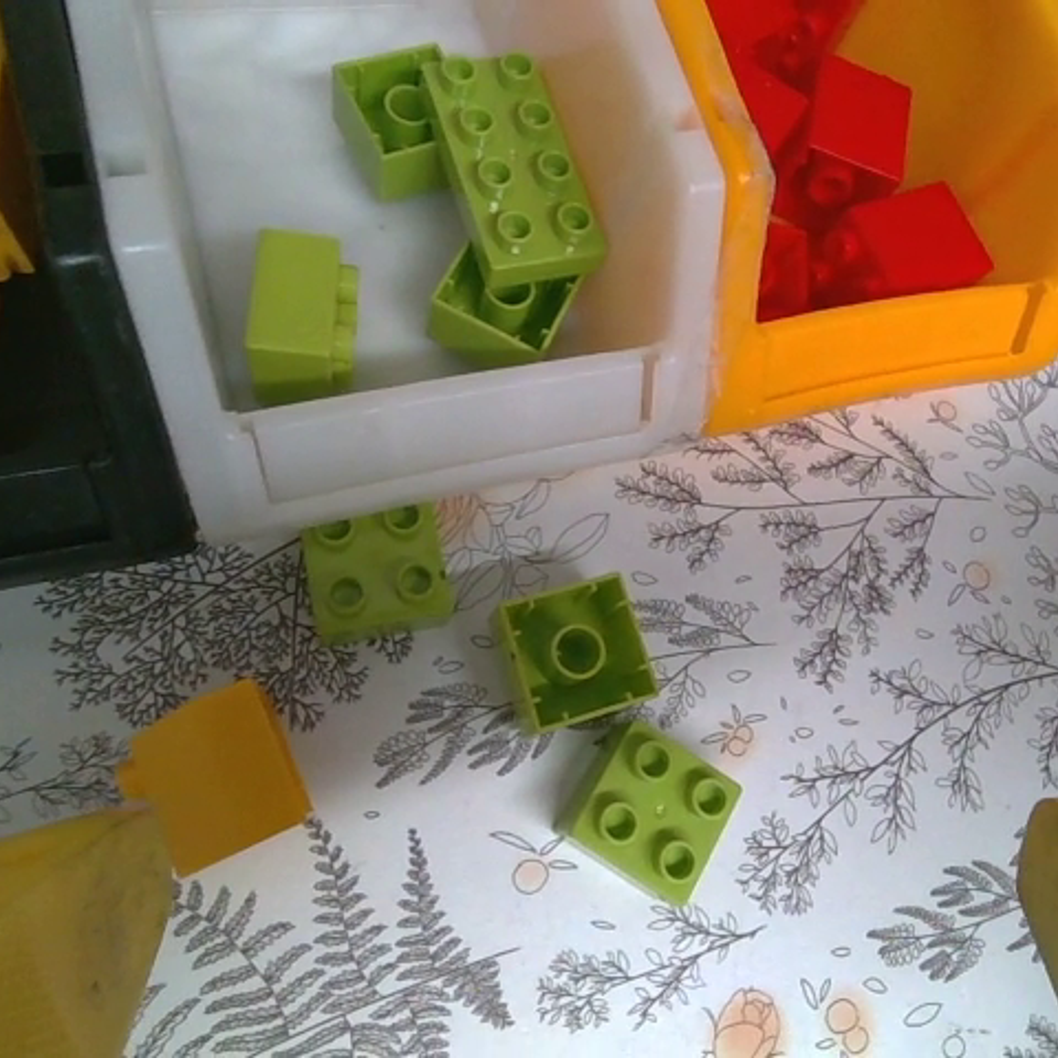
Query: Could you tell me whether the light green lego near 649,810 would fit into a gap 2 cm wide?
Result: No
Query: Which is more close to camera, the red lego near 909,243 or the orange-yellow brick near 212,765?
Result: orange-yellow brick
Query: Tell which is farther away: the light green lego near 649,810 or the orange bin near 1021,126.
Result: orange bin
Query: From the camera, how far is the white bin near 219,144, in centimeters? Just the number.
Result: 24.1
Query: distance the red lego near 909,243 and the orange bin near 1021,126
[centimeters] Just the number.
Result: 4.2
